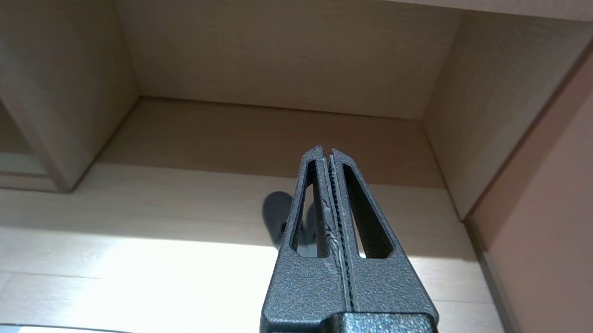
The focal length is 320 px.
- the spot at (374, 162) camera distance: 44.7 in
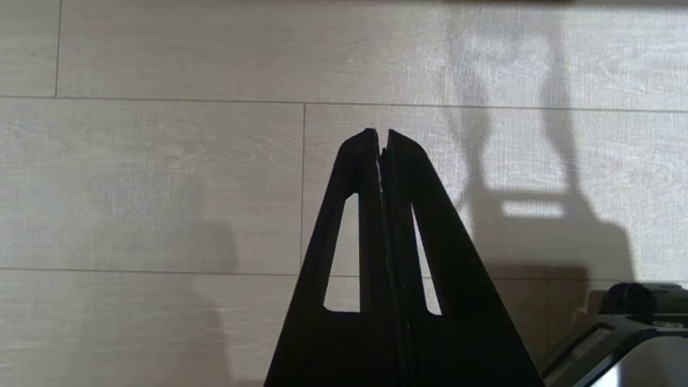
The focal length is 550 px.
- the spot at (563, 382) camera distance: 16.0 in
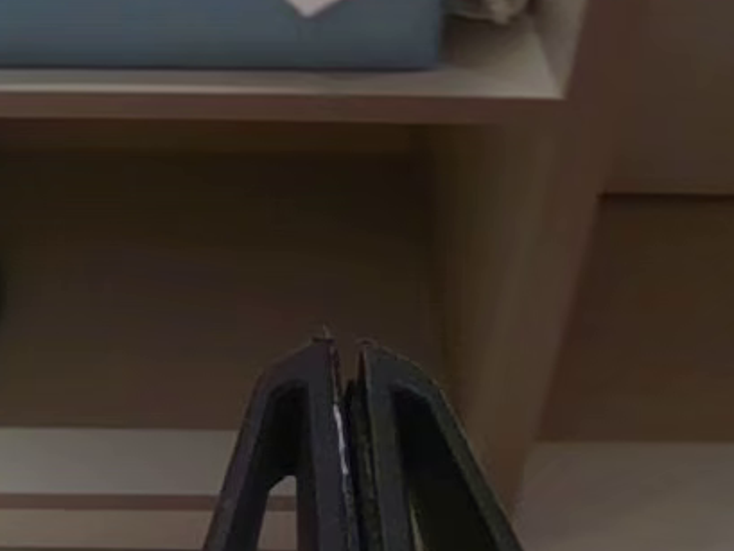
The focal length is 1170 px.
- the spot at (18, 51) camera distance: 27.1 in
